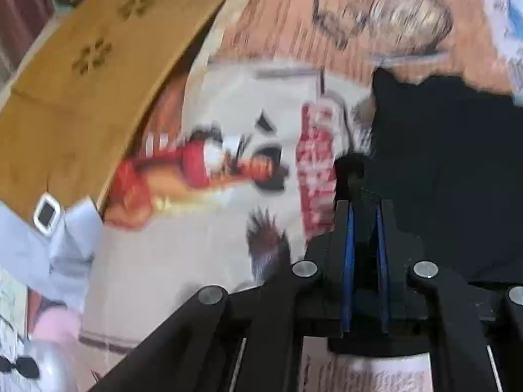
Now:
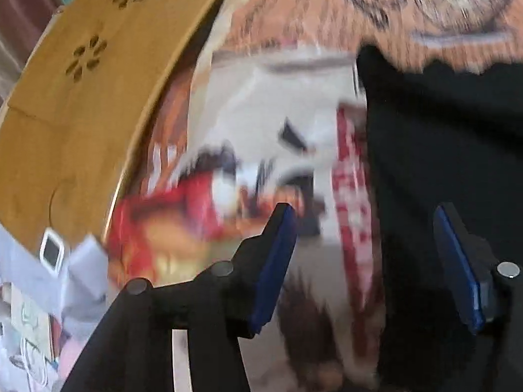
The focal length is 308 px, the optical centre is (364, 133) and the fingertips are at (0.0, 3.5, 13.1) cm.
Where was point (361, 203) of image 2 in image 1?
[317, 171]
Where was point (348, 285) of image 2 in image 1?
[304, 221]
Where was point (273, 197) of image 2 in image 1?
[249, 162]
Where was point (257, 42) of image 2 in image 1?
[243, 53]
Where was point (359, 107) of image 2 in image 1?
[320, 106]
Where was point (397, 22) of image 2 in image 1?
[355, 44]
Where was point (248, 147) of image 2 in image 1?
[231, 127]
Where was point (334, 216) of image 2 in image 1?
[296, 178]
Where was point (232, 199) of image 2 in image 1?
[219, 160]
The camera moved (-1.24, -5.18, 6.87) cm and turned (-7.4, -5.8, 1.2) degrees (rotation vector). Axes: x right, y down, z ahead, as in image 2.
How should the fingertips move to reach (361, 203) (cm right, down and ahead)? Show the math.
In image 1: (317, 171)
Lens distortion: small
Without the rotation = (317, 171) rotated by (7.4, 5.8, -1.2) degrees = (349, 131)
Shift in y = 131 − 203 = -72 px
Pixels from centre = 131 − 133 = -2 px
Depth = (focal length × move down − pixels from centre × move ahead) / shift = (308 × (-5.18) − (-2) × 6.87) / (-72) = (-1595.44 − (-13.74)) / (-72) = -1581.7 / (-72) = 22.0 cm
Right of the camera ≈ -0.3 cm
Down from the camera ≈ 5.2 cm
Offset = (right, down, depth) − fingertips = (-0.3, 5.2, 22.0) − (0.0, 3.5, 13.1) = (-0.3, 1.7, 8.9) cm
Between the fingers? no
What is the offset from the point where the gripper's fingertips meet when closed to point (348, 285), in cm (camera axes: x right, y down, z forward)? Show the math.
In image 1: (304, 221)
Lens distortion: too large to triangulate
Depth by eye ≈ 16.7 cm
Right of the camera ≈ -0.9 cm
Down from the camera ≈ 9.0 cm
Offset = (right, down, depth) − fingertips = (-0.9, 9.0, 16.7) − (0.0, 3.5, 13.1) = (-0.9, 5.5, 3.6) cm
Between the fingers? no
